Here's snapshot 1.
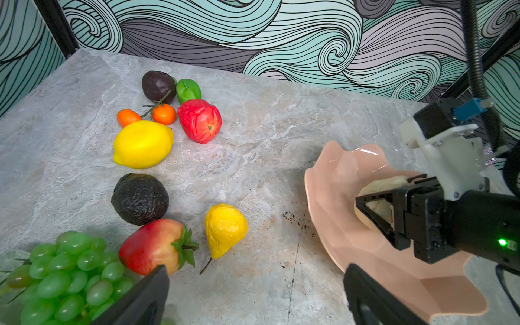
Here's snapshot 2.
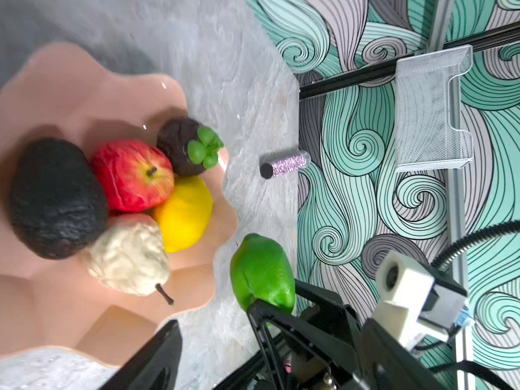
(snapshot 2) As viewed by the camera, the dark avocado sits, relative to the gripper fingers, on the left.
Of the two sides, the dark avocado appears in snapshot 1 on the left.
